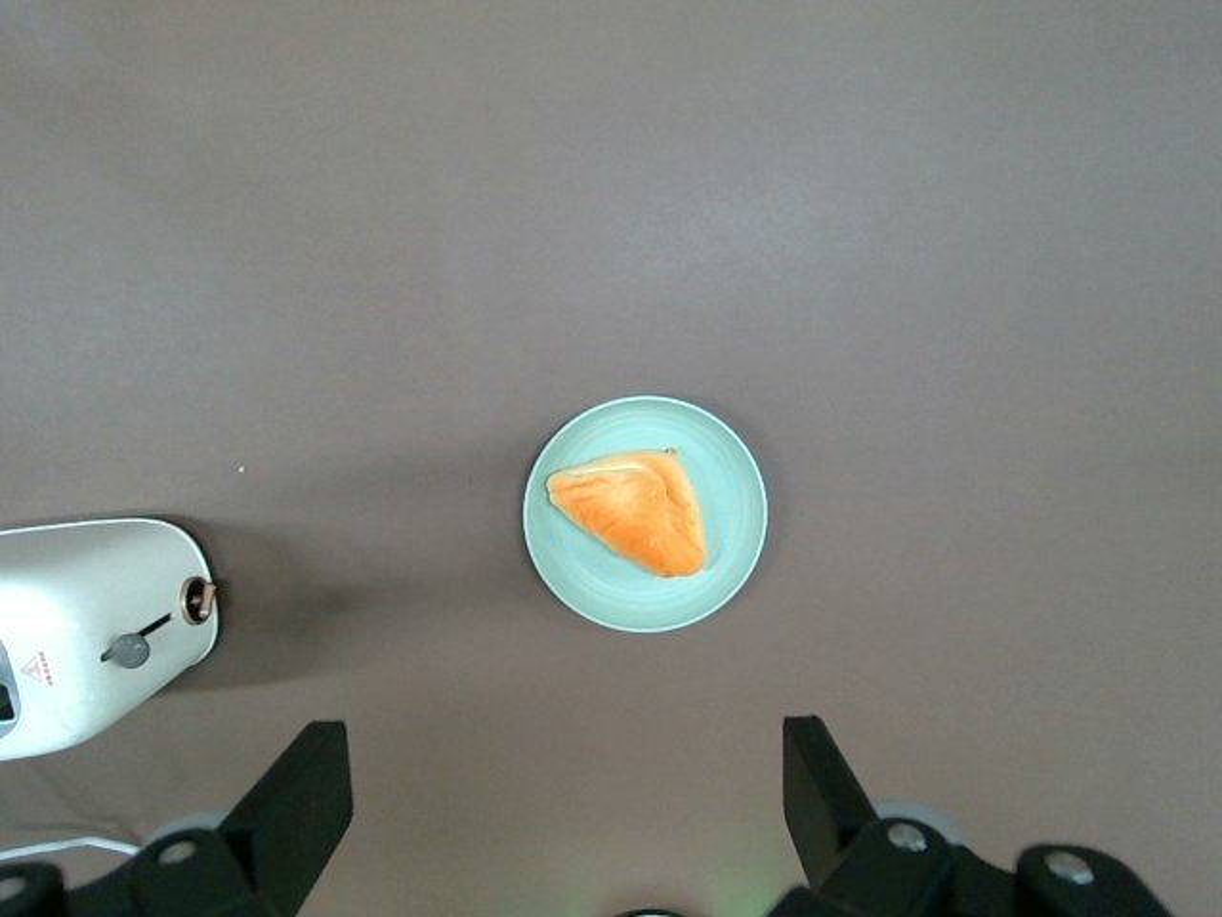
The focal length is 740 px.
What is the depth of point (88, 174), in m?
0.578
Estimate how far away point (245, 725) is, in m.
0.660
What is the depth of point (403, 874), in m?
0.686
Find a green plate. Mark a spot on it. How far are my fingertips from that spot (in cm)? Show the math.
Where the fingertips would meet: at (573, 713), depth: about 15.5 cm
Green plate: at (604, 587), depth: about 62.9 cm
Ahead = object depth - fingertip depth = 62.9 - 15.5 = 47.4 cm
Right of the fingertips: about -0.3 cm
Down from the fingertips: about 5.5 cm
Distance = sqrt(ahead^2 + right^2 + down^2) = sqrt(47.4^2 + (-0.3)^2 + 5.5^2) = 47.7 cm
